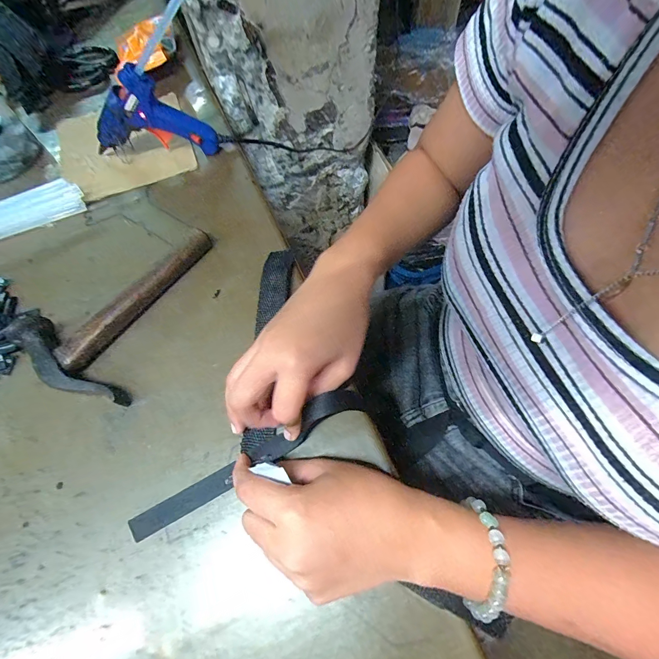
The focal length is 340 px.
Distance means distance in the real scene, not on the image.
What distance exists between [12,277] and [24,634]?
0.316 m

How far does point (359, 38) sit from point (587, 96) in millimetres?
365

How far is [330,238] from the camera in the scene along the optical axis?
2.252ft

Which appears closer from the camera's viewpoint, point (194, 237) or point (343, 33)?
point (194, 237)

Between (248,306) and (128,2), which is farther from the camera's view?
(128,2)

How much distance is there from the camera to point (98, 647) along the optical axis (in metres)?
0.217

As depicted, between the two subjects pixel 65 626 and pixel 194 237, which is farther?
pixel 194 237

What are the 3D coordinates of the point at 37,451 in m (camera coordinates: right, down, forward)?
(-0.238, 0.099, 0.275)

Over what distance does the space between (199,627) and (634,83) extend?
36.5 centimetres

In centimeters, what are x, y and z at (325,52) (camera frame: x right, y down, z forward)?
(-0.5, -33.3, 40.5)

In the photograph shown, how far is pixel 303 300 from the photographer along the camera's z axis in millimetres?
234

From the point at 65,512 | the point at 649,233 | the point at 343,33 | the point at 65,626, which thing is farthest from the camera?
the point at 343,33

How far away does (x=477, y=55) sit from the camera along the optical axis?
0.759ft

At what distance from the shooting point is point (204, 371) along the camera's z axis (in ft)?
0.957

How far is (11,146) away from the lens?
1.361 feet

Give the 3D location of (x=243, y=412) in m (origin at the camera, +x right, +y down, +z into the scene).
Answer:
(-0.058, 0.056, 0.225)

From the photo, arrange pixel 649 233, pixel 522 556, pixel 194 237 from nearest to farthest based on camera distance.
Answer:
pixel 649 233 < pixel 522 556 < pixel 194 237

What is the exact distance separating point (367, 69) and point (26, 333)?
0.488m

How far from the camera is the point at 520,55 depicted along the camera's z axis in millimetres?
180

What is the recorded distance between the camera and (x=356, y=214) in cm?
67.6

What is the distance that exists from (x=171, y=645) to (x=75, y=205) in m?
0.424

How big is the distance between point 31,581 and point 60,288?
0.253 metres

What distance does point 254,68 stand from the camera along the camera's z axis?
407 mm
